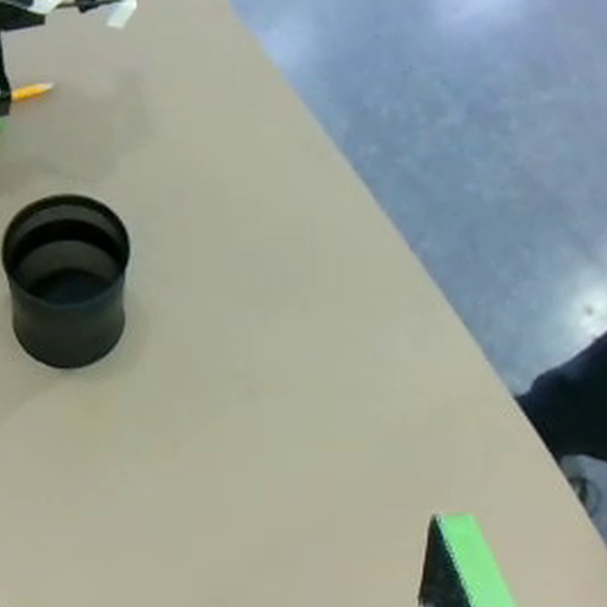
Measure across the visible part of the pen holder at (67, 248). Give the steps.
Physical size ≈ 12.0 cm
Edge pixels: (65, 196), (65, 367)
Size in pixels = 367 − 196 = 171 px
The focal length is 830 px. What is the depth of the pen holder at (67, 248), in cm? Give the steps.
Depth = focal length × physical size ÷ size in pixels = 830 × 12.0 ÷ 171 = 58.2 cm
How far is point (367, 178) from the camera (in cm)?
190.4
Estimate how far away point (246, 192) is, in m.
0.671
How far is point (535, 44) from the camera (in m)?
2.229
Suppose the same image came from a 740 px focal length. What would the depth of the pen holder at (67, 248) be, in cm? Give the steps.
Depth = focal length × physical size ÷ size in pixels = 740 × 12.0 ÷ 171 = 51.9 cm
